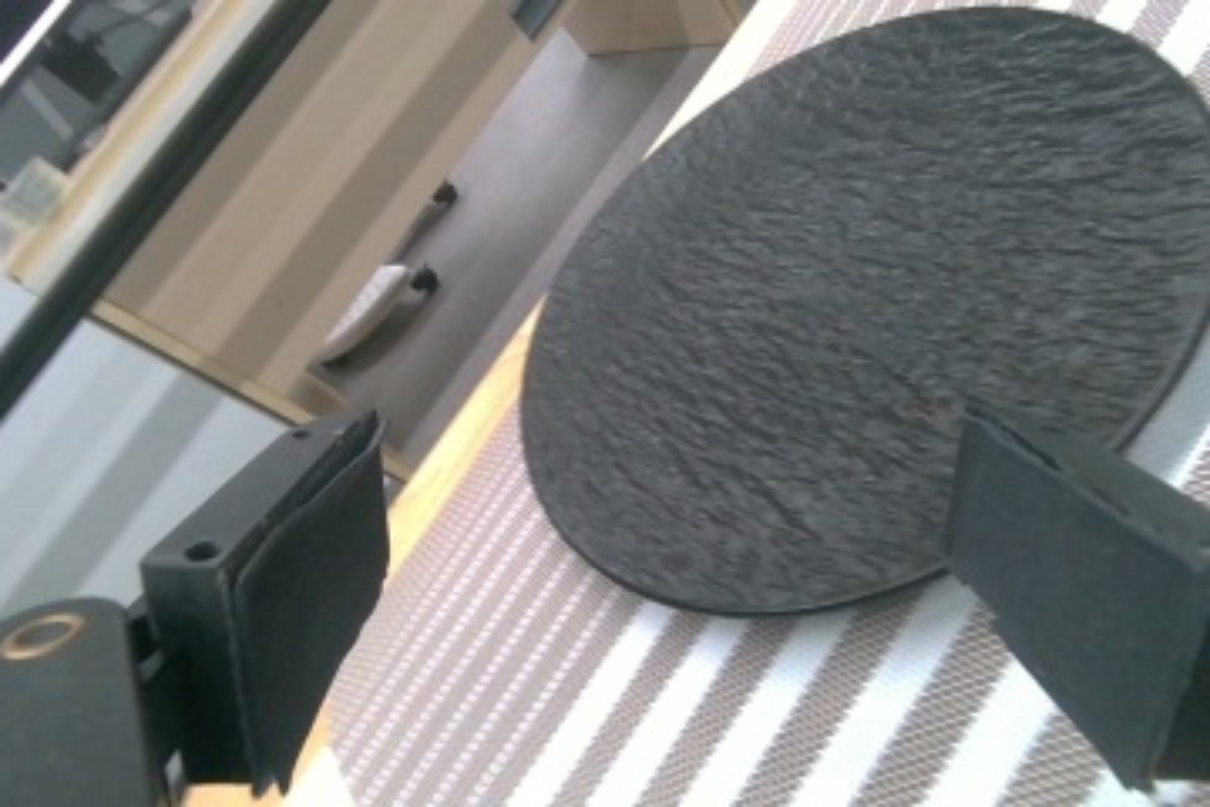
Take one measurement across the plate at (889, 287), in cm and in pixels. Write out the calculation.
Physical size ≈ 19.8 cm
Edge pixels: (550, 521), (1193, 92)
Size in pixels = √((1193 - 550)² + (521 - 92)²) = 773 px
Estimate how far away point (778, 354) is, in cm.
22.4
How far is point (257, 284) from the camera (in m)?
1.178
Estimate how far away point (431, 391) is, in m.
1.573
